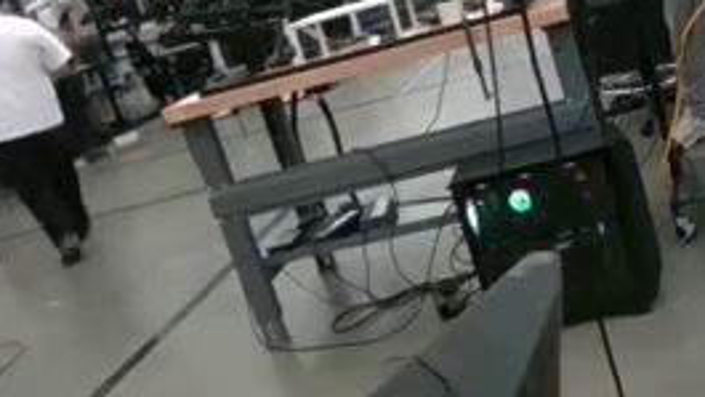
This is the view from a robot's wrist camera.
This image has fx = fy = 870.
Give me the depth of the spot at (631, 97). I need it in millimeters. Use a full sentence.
Seen from the camera, the spot at (631, 97) lies at a depth of 2764 mm.
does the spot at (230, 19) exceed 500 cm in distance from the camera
No
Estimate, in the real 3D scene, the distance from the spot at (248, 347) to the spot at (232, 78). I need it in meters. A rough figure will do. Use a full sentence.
Between the spot at (248, 347) and the spot at (232, 78), the distance is 0.87 m.
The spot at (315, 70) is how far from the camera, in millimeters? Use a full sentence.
The distance from the camera to the spot at (315, 70) is 2290 mm.
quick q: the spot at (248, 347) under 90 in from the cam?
No
